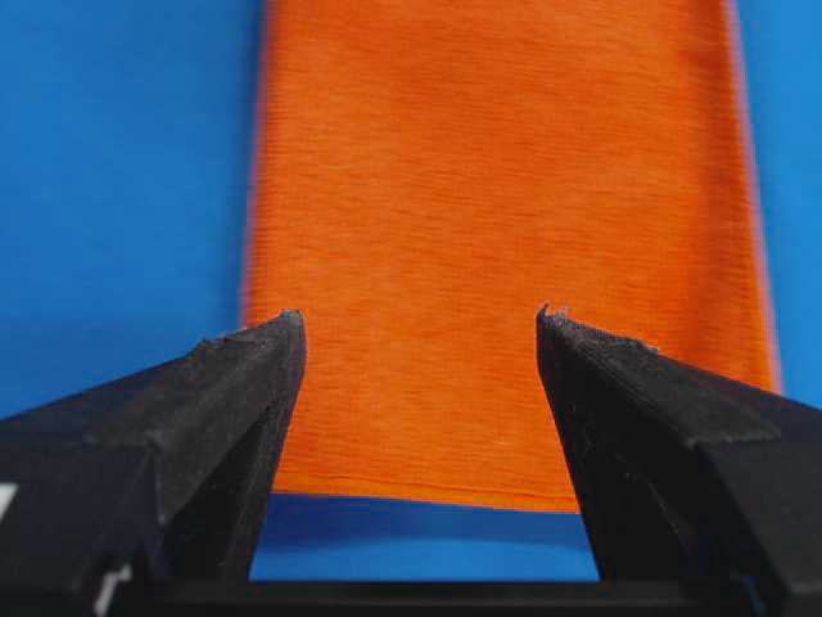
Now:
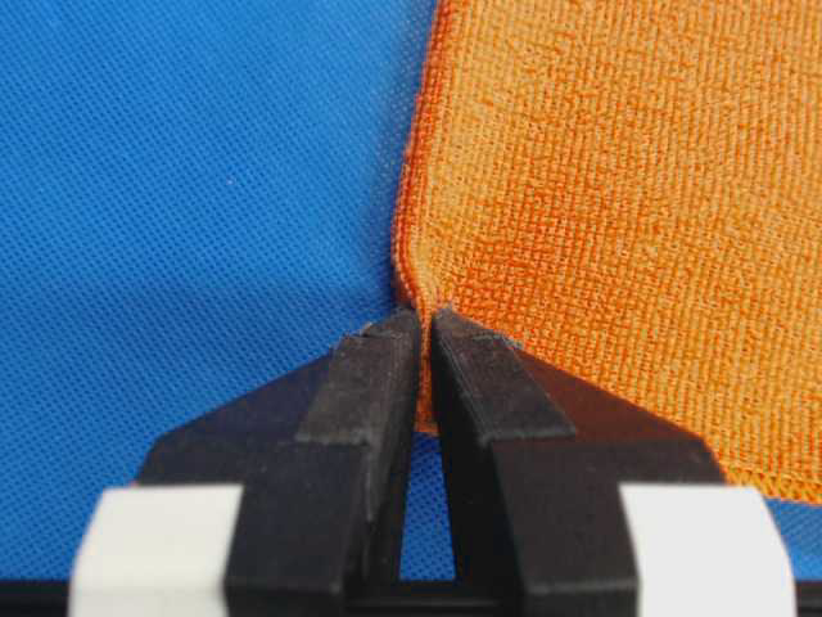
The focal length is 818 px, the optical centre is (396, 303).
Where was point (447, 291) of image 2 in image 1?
hidden
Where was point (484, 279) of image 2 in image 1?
hidden
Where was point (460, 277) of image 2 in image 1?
hidden
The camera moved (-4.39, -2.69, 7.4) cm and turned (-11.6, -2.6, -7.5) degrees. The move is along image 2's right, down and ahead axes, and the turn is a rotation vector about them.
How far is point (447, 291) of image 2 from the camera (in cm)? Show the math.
Match in image 1: hidden, so can't triangulate
Depth ≈ 16.8 cm
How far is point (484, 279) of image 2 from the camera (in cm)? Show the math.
Match in image 1: hidden, so can't triangulate
Depth ≈ 16.9 cm
